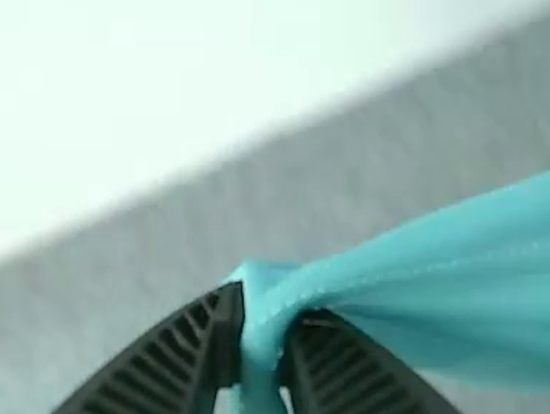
Work out how far pixel (x=32, y=262) is from the camera's viewpoint. That's 578 mm.
Assess if pixel (x=460, y=83) is at a larger distance from the camera than pixel (x=182, y=128). (yes/no) no
Which sits further from the lens, pixel (x=15, y=185) or pixel (x=23, y=86)? It would be pixel (x=15, y=185).
Camera-to-pixel (x=190, y=324) range? About 121 mm.
Need depth of pixel (x=276, y=183) from the camera. Roughly 504 mm from the viewpoint.
